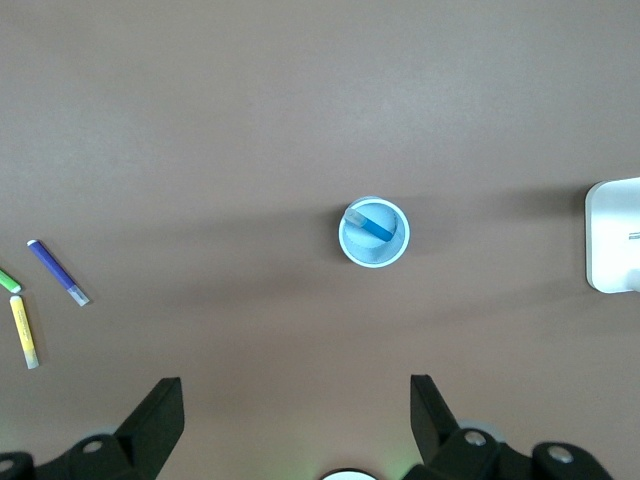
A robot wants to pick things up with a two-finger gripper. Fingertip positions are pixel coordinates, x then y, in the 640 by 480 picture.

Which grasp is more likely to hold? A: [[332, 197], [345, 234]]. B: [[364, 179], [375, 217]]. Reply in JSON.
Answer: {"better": "B", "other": "finger_hits_object"}

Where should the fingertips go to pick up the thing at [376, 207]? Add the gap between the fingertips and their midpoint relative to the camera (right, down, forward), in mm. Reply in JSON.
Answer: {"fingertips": [[363, 234], [382, 189]], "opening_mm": 73, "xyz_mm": [76, -44, 585]}

